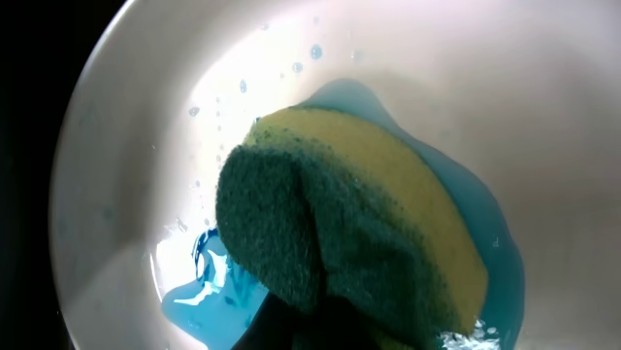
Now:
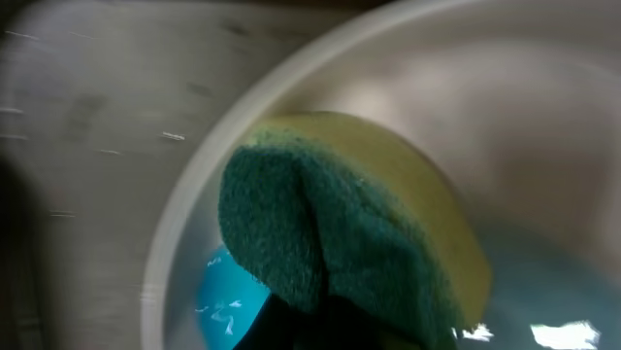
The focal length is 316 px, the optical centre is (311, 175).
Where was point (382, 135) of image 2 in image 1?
moved
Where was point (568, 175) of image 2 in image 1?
out of view
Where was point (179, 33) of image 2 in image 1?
out of view
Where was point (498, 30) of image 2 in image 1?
out of view
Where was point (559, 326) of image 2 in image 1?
out of view
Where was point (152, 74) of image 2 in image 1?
out of view
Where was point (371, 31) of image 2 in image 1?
out of view
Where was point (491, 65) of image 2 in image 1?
out of view
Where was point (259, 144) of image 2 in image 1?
moved
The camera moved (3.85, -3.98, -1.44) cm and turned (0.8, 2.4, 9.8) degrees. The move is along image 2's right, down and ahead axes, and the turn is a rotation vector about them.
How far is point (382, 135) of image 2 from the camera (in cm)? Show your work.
Match in image 1: it moved, so can't triangulate
Depth ≈ 9.1 cm
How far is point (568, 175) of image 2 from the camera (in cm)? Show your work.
Match in image 1: out of view, so can't triangulate
Depth ≈ 9.4 cm
